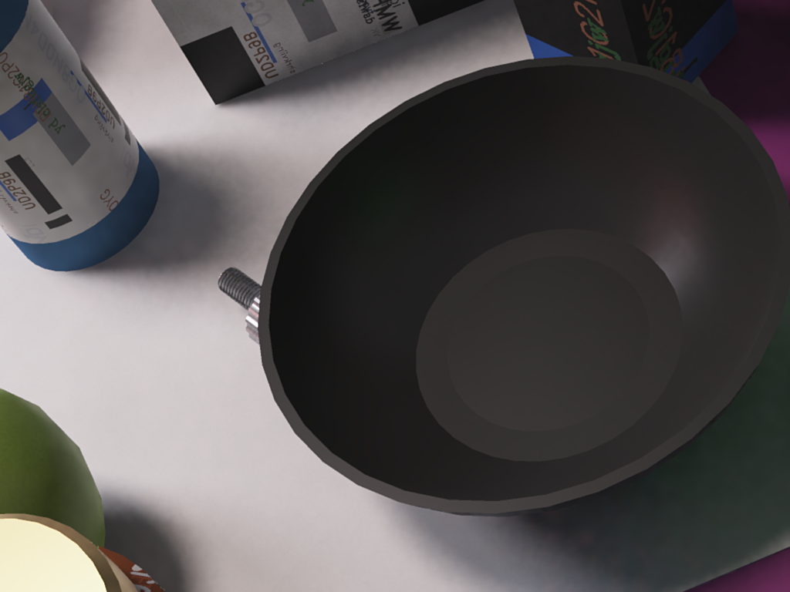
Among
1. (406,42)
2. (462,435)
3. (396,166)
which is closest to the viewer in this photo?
(462,435)

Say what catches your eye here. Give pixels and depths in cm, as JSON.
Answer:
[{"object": "bowl", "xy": [526, 286], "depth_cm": 41.6}]

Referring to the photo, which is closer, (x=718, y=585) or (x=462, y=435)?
(x=718, y=585)

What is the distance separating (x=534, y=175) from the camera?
0.423 metres

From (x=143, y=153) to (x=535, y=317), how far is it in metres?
0.143

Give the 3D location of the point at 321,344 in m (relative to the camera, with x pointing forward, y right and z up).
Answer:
(0.402, -0.019, -0.013)

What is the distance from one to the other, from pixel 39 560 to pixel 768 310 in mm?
170

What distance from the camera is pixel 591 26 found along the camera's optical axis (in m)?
0.420

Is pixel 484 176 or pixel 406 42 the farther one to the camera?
pixel 406 42

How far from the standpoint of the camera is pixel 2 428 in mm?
368

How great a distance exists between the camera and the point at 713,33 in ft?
1.434

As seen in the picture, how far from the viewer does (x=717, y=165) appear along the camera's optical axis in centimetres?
38.9

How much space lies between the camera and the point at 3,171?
438 millimetres

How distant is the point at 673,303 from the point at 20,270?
0.675ft

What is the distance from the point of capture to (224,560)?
402 millimetres

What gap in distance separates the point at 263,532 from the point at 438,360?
0.209 ft

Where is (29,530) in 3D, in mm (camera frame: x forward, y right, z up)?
(283, -66, -42)

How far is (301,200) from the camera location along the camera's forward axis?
0.410 meters
